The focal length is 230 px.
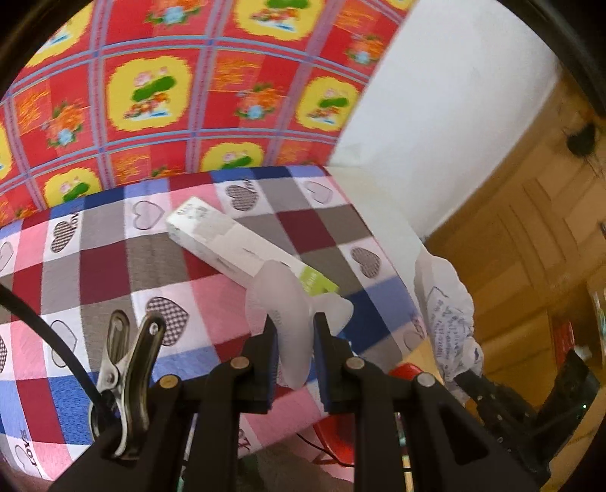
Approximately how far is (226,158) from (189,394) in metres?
0.38

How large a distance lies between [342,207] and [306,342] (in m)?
0.33

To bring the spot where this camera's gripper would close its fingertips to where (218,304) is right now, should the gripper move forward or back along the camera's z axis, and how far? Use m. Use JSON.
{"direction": "forward", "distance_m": 0.117}

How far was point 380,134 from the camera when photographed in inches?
18.29

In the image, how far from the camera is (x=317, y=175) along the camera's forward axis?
1.441 ft

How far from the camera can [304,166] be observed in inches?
17.52

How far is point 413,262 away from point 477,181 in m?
1.30

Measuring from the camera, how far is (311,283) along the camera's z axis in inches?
9.96

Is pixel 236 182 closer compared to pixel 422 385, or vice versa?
pixel 422 385

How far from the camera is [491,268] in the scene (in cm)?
107.9

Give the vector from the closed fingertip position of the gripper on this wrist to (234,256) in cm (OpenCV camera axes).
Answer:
(-6.3, -3.8, 11.4)

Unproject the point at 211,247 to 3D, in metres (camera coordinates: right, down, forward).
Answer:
(-0.088, -0.013, 0.242)

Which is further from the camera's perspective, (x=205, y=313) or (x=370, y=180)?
(x=370, y=180)

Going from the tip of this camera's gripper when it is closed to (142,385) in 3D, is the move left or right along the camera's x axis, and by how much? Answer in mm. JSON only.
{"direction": "left", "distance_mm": 54}

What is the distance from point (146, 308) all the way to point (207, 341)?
79 mm

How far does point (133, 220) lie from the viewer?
264 millimetres

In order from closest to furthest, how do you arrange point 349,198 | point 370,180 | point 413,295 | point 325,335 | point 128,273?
point 325,335 < point 128,273 < point 413,295 < point 349,198 < point 370,180

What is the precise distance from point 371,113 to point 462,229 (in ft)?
4.57

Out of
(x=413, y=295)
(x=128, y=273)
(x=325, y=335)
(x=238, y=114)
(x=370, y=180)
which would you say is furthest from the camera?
(x=370, y=180)

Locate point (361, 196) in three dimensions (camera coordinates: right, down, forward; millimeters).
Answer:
(141, -128, 451)

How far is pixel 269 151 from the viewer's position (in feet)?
1.29

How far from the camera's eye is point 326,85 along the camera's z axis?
0.30 metres

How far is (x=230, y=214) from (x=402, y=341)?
31.0 cm

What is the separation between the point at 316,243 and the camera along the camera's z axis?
1.125 feet

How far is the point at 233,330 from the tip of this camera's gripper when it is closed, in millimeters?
132

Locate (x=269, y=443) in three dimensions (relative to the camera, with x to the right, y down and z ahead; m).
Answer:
(-0.024, 0.186, 0.180)

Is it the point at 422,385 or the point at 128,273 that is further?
the point at 128,273
